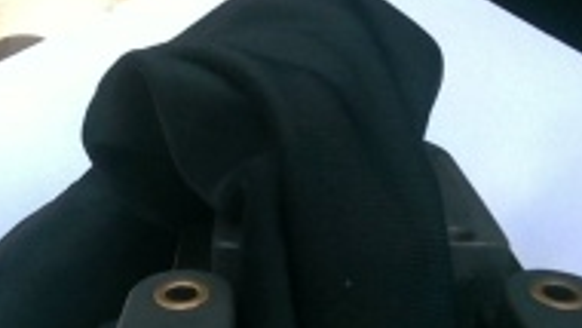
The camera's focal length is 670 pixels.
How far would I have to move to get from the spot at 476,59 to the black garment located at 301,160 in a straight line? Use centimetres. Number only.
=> 34.6
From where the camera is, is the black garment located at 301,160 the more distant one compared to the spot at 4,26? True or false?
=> false
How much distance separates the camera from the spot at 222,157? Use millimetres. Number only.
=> 92
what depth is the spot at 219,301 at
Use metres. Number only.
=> 0.073
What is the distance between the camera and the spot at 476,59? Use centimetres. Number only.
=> 40.3
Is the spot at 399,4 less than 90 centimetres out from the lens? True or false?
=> true
